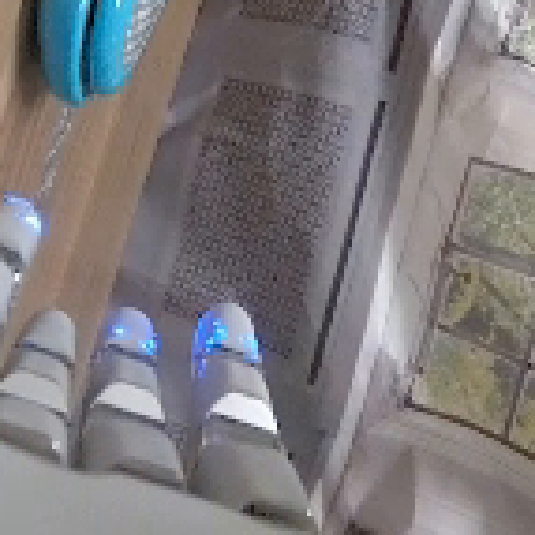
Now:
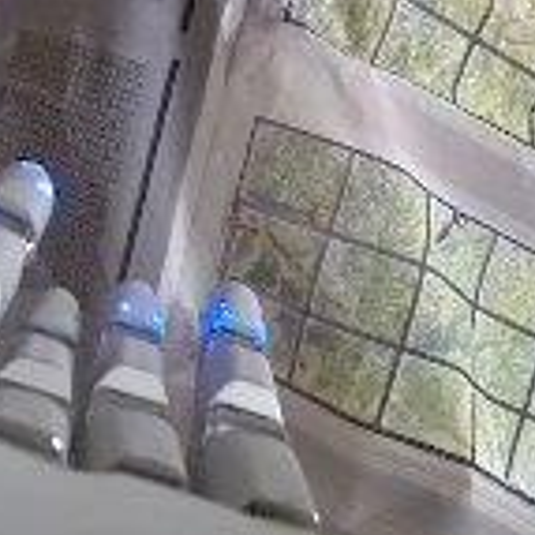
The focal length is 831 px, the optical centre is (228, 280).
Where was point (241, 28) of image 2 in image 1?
[453, 64]
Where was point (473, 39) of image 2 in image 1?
out of view
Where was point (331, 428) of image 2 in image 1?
out of view
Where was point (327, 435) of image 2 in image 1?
out of view
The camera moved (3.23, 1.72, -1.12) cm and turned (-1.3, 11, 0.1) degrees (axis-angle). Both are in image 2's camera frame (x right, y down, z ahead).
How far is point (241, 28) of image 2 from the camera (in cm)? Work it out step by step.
In image 1: (453, 64)
Lens distortion: small, but non-square pixels can throw off triangulation
Depth by eye: about 57.4 cm
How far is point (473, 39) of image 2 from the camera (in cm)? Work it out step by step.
In image 1: out of view, so can't triangulate
Depth by eye: about 60.5 cm
